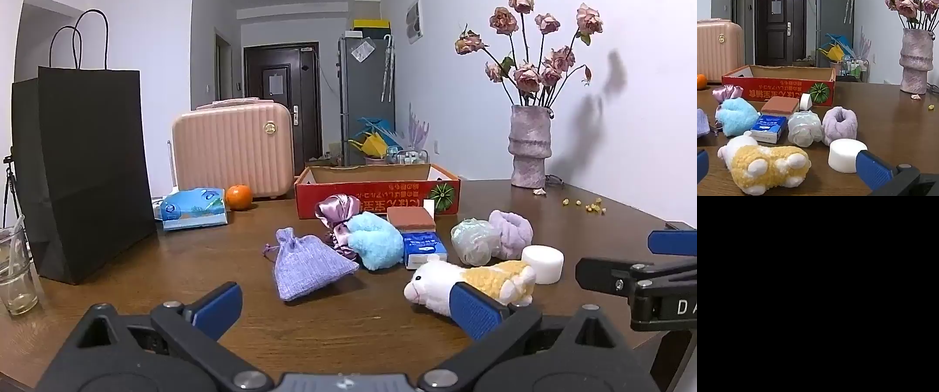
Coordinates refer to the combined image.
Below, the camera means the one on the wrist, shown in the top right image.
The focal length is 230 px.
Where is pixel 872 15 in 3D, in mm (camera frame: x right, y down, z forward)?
(581, -839, 2186)

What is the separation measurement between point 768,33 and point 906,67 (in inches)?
179.41

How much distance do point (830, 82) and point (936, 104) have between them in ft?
1.259

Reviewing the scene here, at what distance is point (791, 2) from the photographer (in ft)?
15.486

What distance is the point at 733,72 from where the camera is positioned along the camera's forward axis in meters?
0.692

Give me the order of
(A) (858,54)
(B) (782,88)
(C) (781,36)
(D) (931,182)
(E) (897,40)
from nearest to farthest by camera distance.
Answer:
(D) (931,182)
(B) (782,88)
(E) (897,40)
(A) (858,54)
(C) (781,36)

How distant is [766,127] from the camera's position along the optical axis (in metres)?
0.409

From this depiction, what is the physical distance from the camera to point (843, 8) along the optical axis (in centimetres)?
314.5

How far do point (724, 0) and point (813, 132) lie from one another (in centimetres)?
343.0

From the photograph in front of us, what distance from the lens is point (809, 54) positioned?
507.6cm

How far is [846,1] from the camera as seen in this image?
3112 mm

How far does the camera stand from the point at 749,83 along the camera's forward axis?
613mm

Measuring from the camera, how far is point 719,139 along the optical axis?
0.397 meters

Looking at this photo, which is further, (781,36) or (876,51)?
(781,36)

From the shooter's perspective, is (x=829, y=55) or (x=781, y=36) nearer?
(x=829, y=55)

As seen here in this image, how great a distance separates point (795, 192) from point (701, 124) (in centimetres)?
22.4

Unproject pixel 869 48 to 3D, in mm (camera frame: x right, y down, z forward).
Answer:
(553, -521, 2338)
